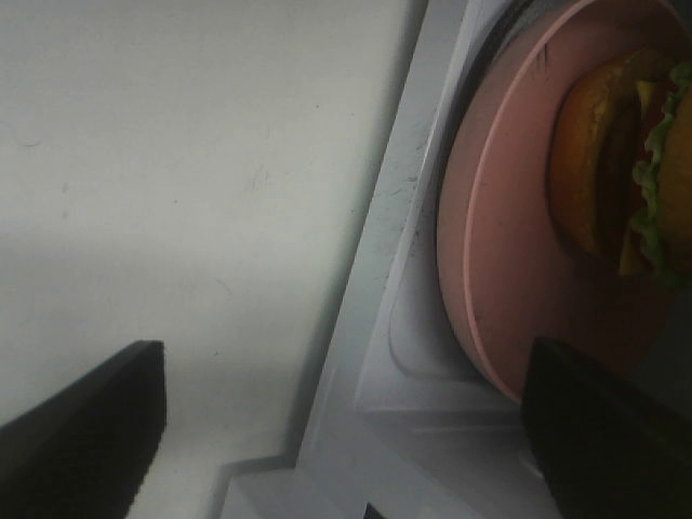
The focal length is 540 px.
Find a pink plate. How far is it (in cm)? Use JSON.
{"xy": [517, 285], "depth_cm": 28.1}
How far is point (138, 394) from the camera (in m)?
0.104
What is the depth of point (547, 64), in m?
0.261
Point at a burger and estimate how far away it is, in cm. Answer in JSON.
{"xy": [621, 156], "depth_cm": 25.3}
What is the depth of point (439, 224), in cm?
22.3
